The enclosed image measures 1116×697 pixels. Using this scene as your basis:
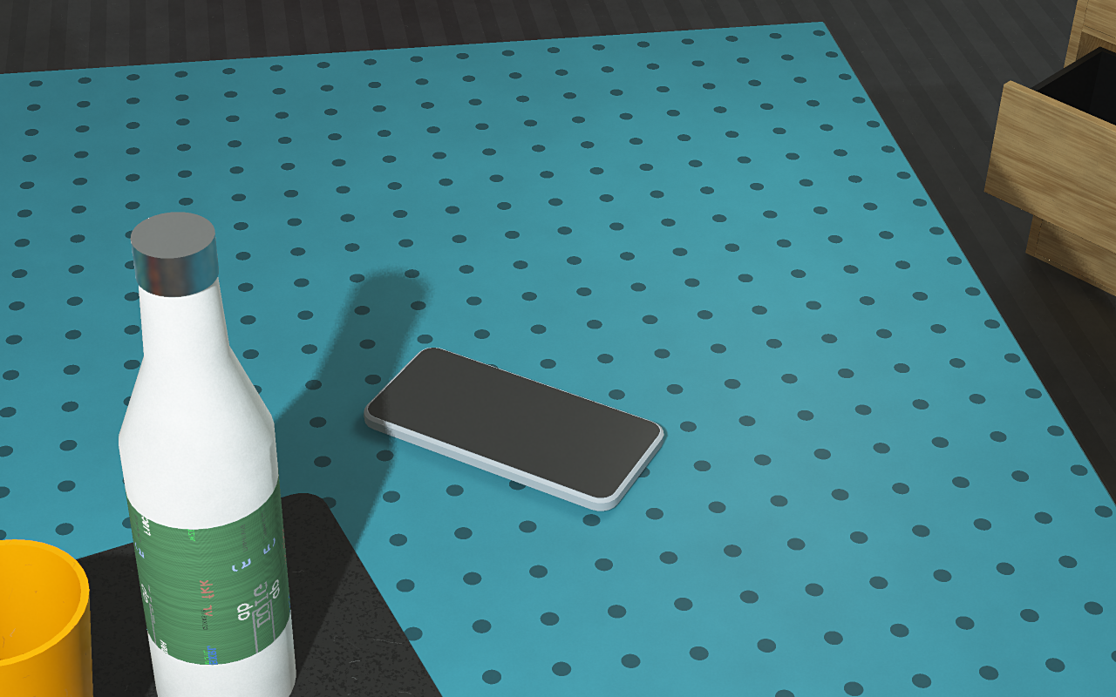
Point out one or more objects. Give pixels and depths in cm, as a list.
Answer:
- bottle (202, 483): 71.8 cm

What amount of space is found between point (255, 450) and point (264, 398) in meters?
0.25

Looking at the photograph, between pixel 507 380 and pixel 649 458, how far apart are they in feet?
0.30

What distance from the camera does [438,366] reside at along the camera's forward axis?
991mm

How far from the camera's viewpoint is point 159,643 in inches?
30.77

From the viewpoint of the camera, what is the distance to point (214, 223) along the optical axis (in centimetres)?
110.7

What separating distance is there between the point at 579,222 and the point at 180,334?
1.488 feet

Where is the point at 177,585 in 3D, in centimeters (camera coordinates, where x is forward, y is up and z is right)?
(75.1, -9.3, -15.0)

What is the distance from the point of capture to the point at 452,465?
94.1 cm

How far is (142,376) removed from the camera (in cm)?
71.5

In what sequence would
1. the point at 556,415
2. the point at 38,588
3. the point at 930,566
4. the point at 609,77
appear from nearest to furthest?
the point at 38,588 < the point at 930,566 < the point at 556,415 < the point at 609,77

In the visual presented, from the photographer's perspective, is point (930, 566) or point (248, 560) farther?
point (930, 566)

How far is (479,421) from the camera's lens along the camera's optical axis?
0.96 meters

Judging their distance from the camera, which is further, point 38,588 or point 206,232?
point 38,588

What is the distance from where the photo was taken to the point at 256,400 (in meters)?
0.73

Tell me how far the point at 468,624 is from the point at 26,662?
0.732 feet

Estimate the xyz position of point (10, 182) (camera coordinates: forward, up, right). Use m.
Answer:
(1.138, 0.099, -0.327)

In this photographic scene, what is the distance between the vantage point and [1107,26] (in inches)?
82.41
